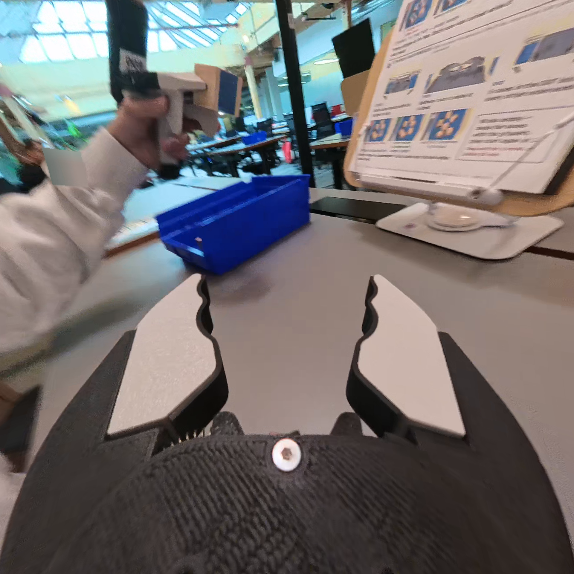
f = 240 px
Pixel column 211, row 456 lies at roughly 0.05 metres from the camera.
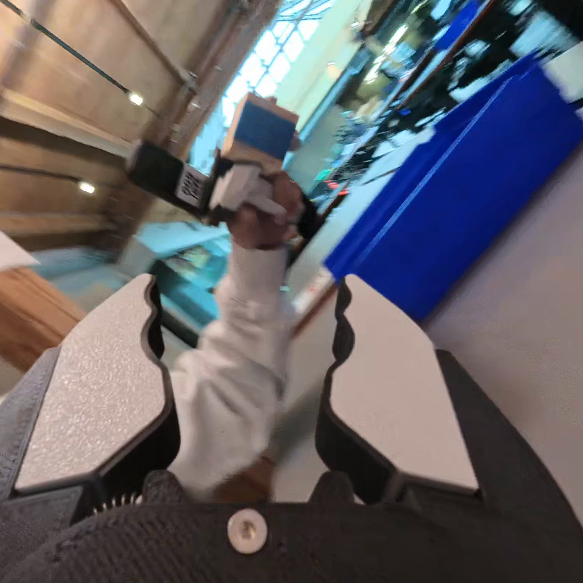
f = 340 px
Pixel column 537, row 142 lies at roughly 0.39 metres from the camera.
